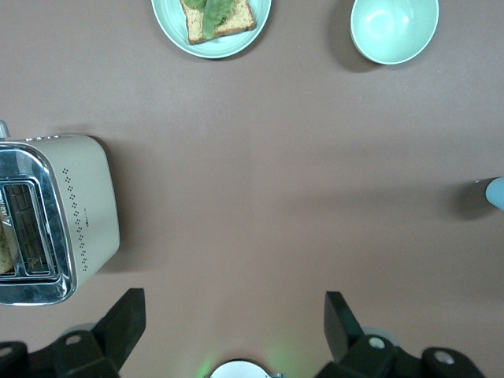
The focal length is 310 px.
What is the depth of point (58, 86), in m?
0.56
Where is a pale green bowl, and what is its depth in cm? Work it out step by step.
Pixel: (390, 31)
Endpoints: (350, 32), (434, 32)
Size in the image = 434 − 350 = 84 px
True size ≈ 13.1 cm
Distance = focal length × true size ÷ size in the image = 310 × 13.1 ÷ 84 = 48.3 cm
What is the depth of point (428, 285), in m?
0.64
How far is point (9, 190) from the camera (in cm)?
42.4
